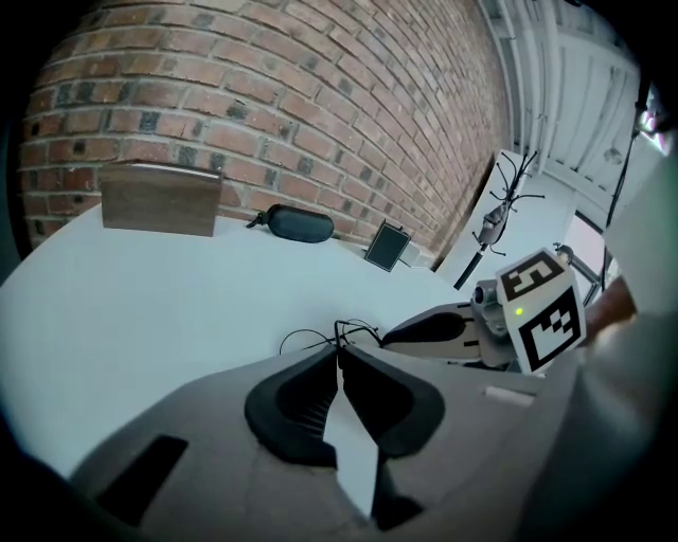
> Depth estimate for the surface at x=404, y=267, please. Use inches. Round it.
23 in
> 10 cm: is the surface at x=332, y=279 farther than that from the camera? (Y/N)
Y
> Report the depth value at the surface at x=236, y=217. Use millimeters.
332 mm
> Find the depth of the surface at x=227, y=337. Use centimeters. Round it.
12 cm
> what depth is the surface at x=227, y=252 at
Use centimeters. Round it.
21 cm
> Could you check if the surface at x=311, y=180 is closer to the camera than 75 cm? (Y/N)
Y
